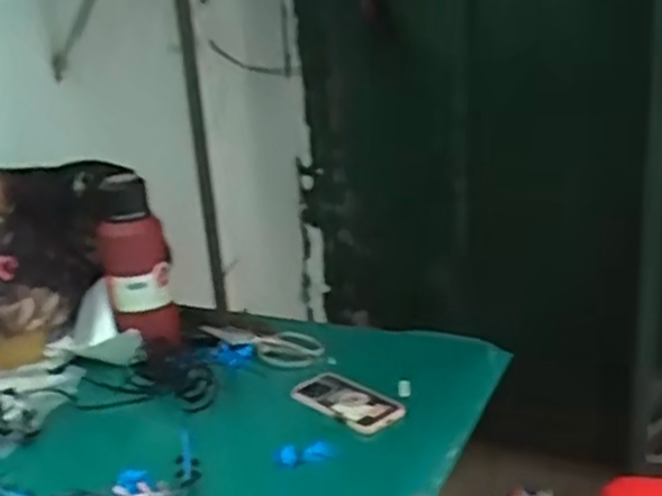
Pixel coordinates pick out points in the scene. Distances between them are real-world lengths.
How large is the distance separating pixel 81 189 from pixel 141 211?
150 millimetres

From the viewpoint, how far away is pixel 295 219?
7.246 feet

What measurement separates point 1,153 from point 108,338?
766 mm

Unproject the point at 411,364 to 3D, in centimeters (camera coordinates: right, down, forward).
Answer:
(12.2, 17.5, 122.5)

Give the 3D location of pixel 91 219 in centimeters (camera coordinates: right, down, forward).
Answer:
(-36.5, -4.4, 125.9)

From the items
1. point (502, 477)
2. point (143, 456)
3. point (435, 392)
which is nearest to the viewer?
point (143, 456)

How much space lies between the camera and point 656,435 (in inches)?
66.19

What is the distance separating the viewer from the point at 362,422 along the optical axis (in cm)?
107.5

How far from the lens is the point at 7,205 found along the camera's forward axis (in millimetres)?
1220

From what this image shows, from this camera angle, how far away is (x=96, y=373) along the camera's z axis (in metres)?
1.240

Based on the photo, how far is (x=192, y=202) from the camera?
4.595 ft

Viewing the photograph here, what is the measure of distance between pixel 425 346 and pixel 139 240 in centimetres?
45.6

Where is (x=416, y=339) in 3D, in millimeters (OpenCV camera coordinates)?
(128, 138, 1223)

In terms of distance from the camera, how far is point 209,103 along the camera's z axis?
1.861 metres

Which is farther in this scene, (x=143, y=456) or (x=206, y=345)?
(x=206, y=345)

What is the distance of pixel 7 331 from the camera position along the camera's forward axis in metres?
1.233

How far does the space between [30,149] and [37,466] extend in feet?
2.989

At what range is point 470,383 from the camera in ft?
4.000

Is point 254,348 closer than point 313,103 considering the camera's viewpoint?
Yes

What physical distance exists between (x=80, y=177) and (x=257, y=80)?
727 mm

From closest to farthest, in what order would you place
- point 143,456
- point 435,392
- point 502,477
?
point 143,456
point 435,392
point 502,477

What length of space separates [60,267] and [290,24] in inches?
36.59

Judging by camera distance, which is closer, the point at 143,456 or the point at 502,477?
the point at 143,456
